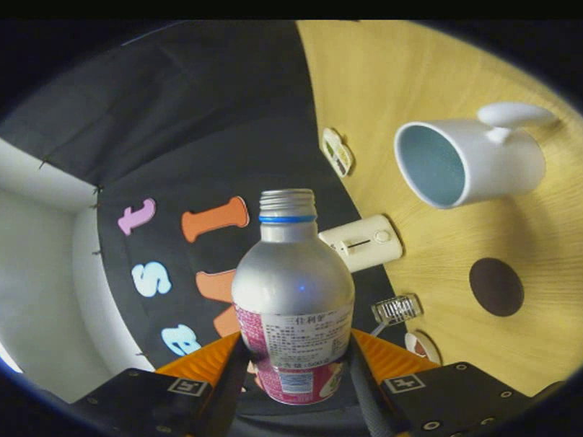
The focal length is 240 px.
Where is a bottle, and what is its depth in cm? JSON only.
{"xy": [293, 288], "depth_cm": 9.4}
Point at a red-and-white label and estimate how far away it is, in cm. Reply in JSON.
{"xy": [296, 342], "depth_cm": 9.9}
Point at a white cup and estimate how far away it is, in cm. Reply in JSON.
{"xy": [470, 160], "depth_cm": 7.5}
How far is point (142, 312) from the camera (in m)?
0.850
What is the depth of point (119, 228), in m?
0.842
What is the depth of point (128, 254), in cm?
84.0
